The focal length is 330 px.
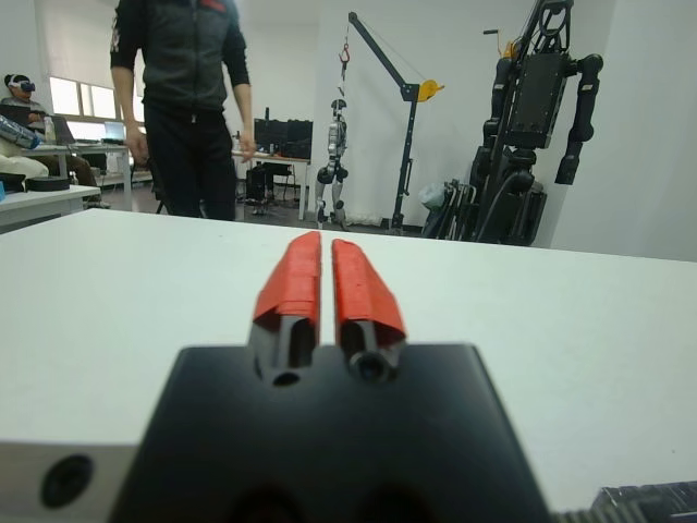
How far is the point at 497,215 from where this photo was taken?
203.6 centimetres

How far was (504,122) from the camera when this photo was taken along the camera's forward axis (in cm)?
203.0

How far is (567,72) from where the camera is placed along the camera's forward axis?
175.2cm

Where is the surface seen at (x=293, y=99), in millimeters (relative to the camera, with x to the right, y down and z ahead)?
(-430, -2172, 4092)

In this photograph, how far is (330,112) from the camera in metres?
3.56

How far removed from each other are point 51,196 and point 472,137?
3.49 m

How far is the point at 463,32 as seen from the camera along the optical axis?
3.03 meters

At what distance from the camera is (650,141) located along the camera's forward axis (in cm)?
199.5

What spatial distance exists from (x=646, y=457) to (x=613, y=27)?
2.89 meters

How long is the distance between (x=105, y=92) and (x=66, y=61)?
55.8cm

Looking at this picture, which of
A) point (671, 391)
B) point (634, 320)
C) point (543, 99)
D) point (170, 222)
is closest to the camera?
point (671, 391)

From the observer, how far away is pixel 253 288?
1.226 feet

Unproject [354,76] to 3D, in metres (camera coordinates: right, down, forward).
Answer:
(0.277, -2.055, 3.419)

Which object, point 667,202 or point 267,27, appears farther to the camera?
point 267,27

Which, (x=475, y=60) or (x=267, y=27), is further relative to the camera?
(x=267, y=27)

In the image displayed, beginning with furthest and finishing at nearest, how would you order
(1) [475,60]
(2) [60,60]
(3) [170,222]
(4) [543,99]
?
1. (2) [60,60]
2. (1) [475,60]
3. (4) [543,99]
4. (3) [170,222]

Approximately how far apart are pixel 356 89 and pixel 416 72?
0.62 m

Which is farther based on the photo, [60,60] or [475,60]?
[60,60]

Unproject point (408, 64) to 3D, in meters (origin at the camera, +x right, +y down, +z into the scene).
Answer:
(0.798, -2.056, 3.221)

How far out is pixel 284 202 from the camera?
4075 millimetres

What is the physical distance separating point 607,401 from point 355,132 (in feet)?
12.24

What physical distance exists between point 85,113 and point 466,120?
15.376ft

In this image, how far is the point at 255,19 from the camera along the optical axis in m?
3.86
